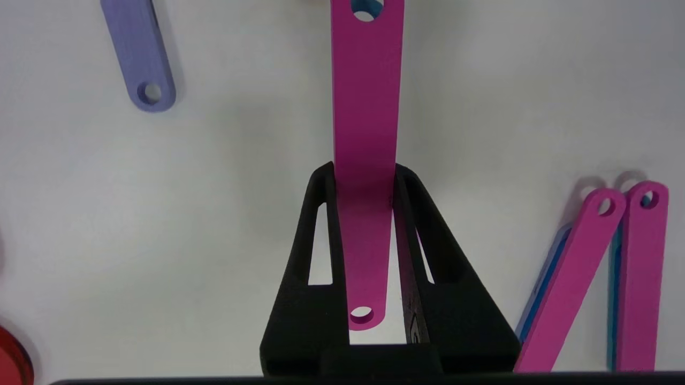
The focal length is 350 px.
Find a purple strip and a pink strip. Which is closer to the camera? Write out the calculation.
Purple strip: at (141, 54), depth ≈ 14.6 cm
Pink strip: at (367, 106), depth ≈ 10.8 cm
Depths: 10.8 < 14.6
Closer: pink strip
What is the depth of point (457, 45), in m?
0.16
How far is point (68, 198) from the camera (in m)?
0.17
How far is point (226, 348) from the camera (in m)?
0.19
